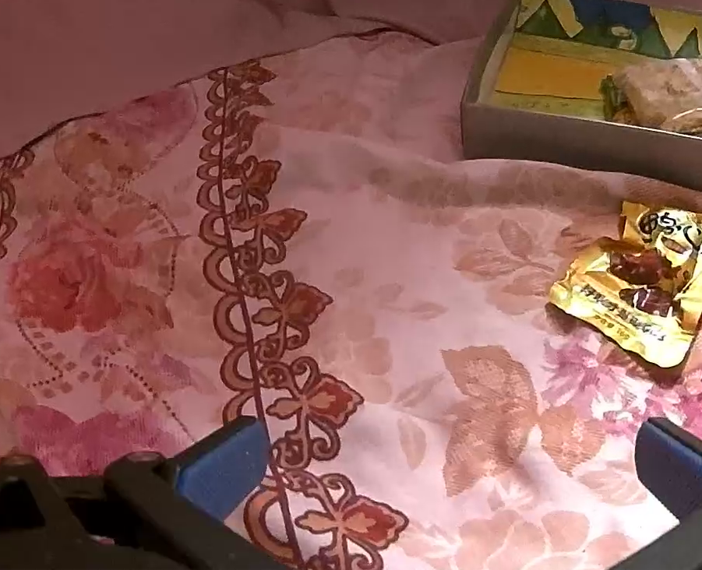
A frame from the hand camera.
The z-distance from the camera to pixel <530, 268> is 0.26 m.
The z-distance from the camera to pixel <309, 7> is 0.51 m.
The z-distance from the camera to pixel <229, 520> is 0.17 m.
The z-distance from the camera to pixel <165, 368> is 0.23 m.
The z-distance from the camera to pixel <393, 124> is 0.35 m.
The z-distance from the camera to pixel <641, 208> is 0.27 m.
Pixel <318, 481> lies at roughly 0.19 m from the camera.
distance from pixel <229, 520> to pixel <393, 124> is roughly 0.26 m
